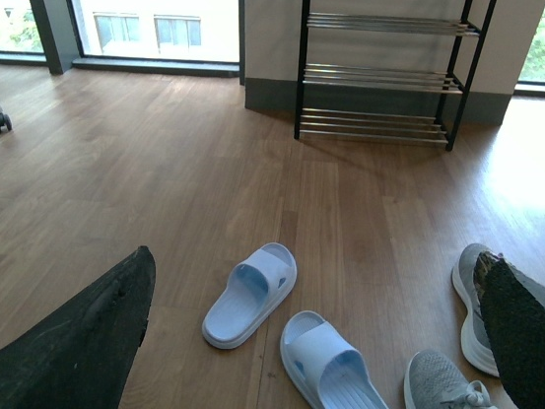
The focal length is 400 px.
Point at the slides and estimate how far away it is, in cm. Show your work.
Position in the image: (250, 293)
Edges: (207, 340), (288, 250)
Size in pixels = sqrt((288 - 207)^2 + (340 - 250)^2) = 121 px
Actual size: about 21.8 cm
Depth = focal length * actual size / size in pixels = 400 * 21.8 / 121 = 72.1 cm
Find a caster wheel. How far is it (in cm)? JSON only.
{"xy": [0, 121], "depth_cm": 128.5}
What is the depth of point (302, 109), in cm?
131.8
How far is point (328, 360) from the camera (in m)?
0.527
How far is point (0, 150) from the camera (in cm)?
119.1
